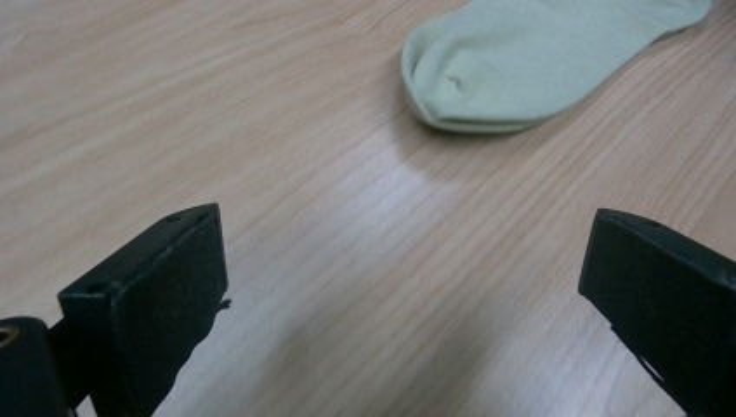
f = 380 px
Tell me the distance from the camera to the spot at pixel (580,129). 16.8 cm
Which is farther from the spot the photo was taken from, the spot at pixel (676,244) or the spot at pixel (264,25)? The spot at pixel (264,25)
how much further back is the spot at pixel (479,303) compared to the spot at pixel (672,365) 6.0 cm
Give me the depth of the spot at pixel (139,221). 14.0 cm
Along the viewing direction, how far away is the spot at pixel (198,294)? 7.7 cm
